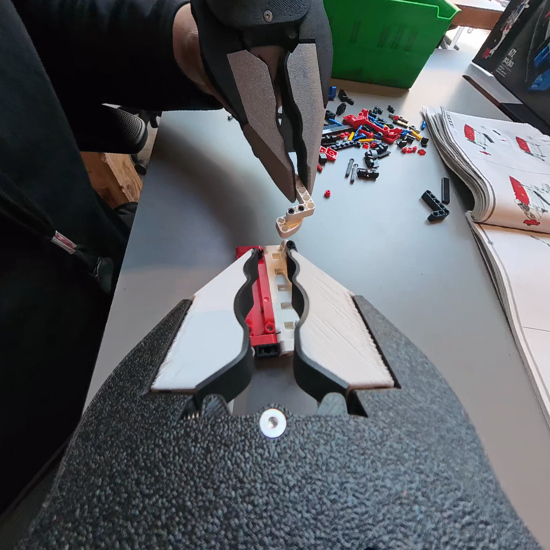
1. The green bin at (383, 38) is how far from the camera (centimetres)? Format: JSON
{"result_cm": 37.0}
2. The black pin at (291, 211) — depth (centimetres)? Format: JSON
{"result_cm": 17.6}
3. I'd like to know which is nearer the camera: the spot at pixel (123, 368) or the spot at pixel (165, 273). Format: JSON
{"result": "spot at pixel (123, 368)"}
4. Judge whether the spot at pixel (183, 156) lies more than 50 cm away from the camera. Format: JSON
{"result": false}
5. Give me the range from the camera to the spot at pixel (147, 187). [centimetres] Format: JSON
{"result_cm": 24.2}
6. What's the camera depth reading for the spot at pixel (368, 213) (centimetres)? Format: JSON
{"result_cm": 25.4}
